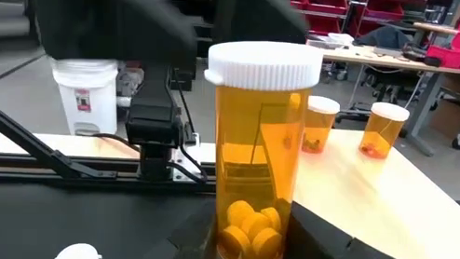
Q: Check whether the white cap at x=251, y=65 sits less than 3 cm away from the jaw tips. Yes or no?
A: No.
